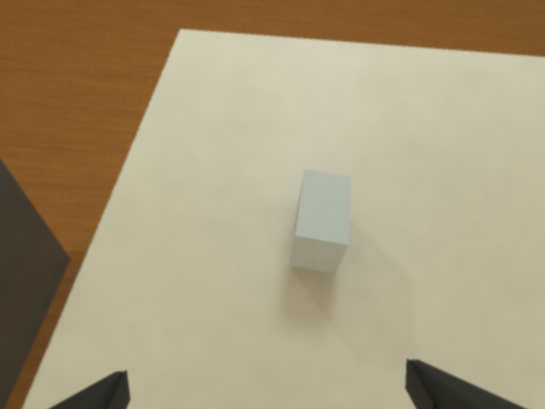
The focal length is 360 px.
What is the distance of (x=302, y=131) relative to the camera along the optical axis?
0.327m

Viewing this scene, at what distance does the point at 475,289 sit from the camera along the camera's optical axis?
0.244m

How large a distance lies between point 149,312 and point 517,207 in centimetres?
28.2

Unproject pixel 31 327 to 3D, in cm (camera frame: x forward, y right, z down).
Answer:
(77.9, -52.1, 26.4)

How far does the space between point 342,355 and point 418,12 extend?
2.215 metres

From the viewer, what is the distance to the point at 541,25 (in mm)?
1965

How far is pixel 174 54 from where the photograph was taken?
39.0 centimetres

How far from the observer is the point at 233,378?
19.9 cm

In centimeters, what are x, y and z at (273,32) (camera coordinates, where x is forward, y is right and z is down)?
(172.0, 0.3, -83.4)

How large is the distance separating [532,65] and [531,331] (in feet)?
1.128

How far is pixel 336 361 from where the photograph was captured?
0.209 meters

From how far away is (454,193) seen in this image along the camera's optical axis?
0.966 ft

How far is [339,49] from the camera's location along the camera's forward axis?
0.421 meters
